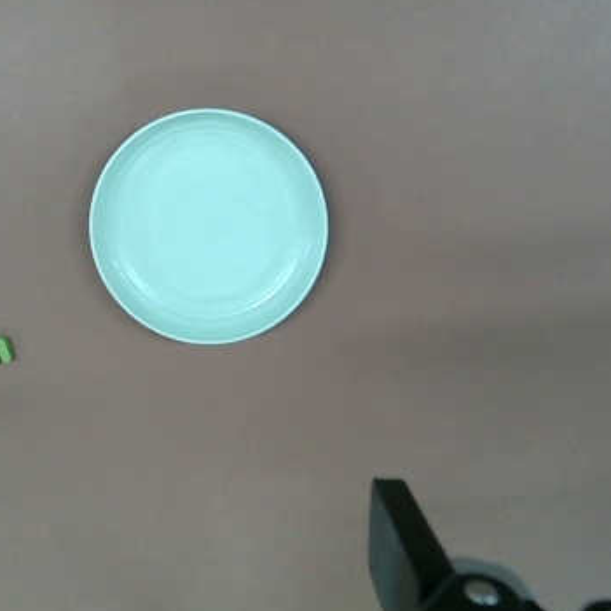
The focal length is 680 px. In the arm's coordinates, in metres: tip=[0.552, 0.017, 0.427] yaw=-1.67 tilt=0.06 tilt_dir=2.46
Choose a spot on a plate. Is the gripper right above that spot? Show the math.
Plate: pixel (208, 208)
Going straight down, the gripper lands at: (222, 233)
Error right in the image ≈ -0.011 m
Error up in the image ≈ 0.022 m
Image right, in the arm's axes = (cos(yaw), sin(yaw)) = (cos(-1.67), sin(-1.67)) = (-0.099, -0.995)
Image up, in the arm's axes = (-sin(yaw), cos(yaw)) = (0.995, -0.099)
Move = error right × image right + error up × image up = -0.011 × (-0.099, -0.995) + 0.022 × (0.995, -0.099) = (0.023, 0.009) m
Goal = tip + move = (0.552, 0.017) + (0.023, 0.009) = (0.575, 0.026) m
Length of the move = √(0.023² + 0.009²) = 0.025 m
Lined up (within 0.02 m)? 0.025 ≥ 0.02, so no
